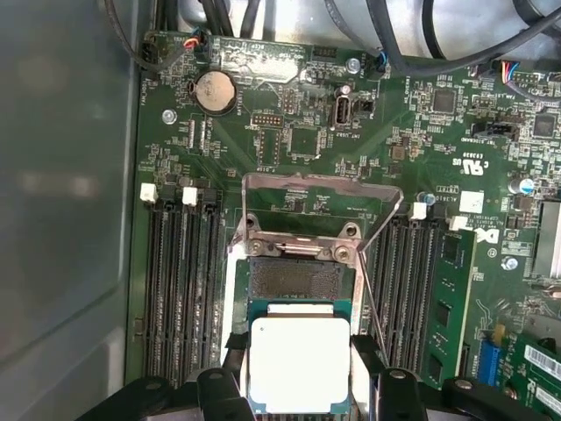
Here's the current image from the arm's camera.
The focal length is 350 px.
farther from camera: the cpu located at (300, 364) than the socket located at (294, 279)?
Nope.

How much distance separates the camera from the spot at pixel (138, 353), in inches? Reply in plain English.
The range from the camera to the spot at pixel (138, 353) is 7.6 inches.

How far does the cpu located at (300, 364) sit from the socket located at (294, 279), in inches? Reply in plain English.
The direct distance between the socket located at (294, 279) and the cpu located at (300, 364) works out to 2.1 inches.

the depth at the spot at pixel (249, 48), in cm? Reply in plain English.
In camera coordinates, the spot at pixel (249, 48) has a depth of 18.3 centimetres.

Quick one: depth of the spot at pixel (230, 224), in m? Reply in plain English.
The depth of the spot at pixel (230, 224) is 0.190 metres.

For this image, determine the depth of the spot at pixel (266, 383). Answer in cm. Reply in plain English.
The camera is separated from the spot at pixel (266, 383) by 14.3 centimetres.

